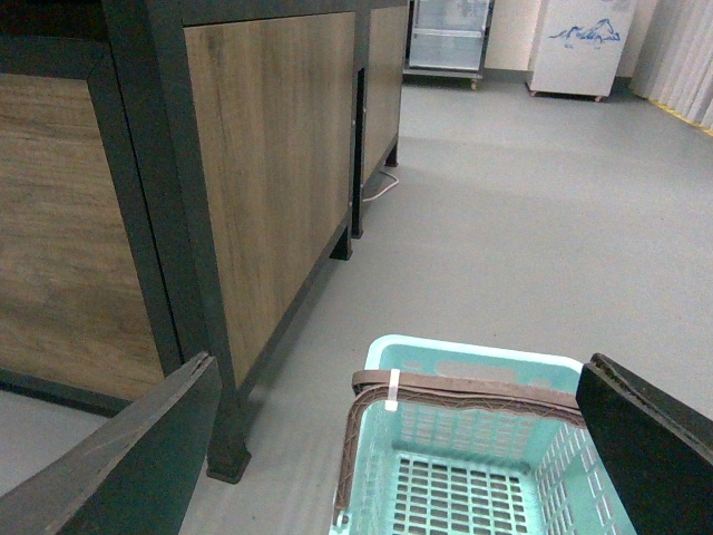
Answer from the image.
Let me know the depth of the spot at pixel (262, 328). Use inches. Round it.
About 25 inches

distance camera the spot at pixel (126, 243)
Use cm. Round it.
About 43 centimetres

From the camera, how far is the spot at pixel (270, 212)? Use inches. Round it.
About 23 inches

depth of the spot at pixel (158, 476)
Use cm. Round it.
About 7 centimetres

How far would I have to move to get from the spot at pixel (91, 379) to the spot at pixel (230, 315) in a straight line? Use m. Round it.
About 0.23 metres

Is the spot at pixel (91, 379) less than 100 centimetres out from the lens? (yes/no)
Yes

